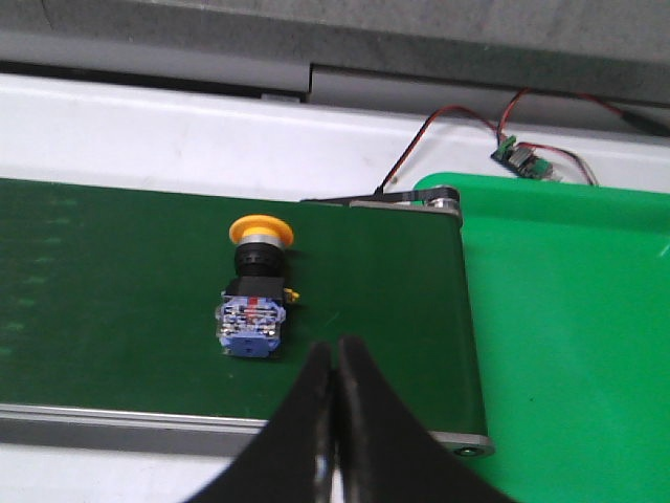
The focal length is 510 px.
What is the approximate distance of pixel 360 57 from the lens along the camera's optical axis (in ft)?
1.51

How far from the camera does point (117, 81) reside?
1.694 feet

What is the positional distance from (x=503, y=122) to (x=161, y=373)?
14.82 inches

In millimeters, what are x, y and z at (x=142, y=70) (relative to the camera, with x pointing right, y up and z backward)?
(-185, 165, -508)

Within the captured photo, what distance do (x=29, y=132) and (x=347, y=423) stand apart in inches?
18.99

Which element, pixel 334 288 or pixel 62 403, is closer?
pixel 62 403

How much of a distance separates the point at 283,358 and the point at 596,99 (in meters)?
0.41

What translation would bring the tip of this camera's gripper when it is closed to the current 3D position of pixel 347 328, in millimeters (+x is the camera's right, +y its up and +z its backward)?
(6, -20, -184)

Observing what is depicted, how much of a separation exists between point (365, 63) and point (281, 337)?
11.43 inches

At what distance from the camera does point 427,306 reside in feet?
1.03

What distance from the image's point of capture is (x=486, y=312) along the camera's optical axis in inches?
15.34

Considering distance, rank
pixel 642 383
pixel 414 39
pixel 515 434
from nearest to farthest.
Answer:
pixel 515 434, pixel 642 383, pixel 414 39

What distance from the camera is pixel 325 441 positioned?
0.08 meters

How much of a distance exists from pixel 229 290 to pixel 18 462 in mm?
172

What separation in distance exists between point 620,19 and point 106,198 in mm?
474

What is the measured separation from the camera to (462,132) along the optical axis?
0.51m

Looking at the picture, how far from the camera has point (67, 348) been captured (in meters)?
0.28

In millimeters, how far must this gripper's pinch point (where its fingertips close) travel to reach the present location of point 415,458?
49

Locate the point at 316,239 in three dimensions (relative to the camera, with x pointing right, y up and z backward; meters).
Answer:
(-0.010, 0.000, -0.336)

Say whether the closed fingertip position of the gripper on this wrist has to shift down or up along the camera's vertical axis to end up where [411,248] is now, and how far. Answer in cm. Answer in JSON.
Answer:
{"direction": "up", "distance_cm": 2.6}

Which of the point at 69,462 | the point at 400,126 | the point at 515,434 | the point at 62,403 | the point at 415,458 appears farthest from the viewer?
the point at 400,126

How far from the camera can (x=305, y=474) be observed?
0.213ft

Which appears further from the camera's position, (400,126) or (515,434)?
(400,126)

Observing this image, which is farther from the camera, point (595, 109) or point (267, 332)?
point (595, 109)

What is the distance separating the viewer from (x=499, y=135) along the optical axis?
0.51m

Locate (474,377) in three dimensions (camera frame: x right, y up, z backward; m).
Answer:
(0.080, -0.077, -0.289)

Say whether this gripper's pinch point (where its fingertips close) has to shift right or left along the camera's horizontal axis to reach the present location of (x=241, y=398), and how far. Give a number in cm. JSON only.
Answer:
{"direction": "left", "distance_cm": 5.0}
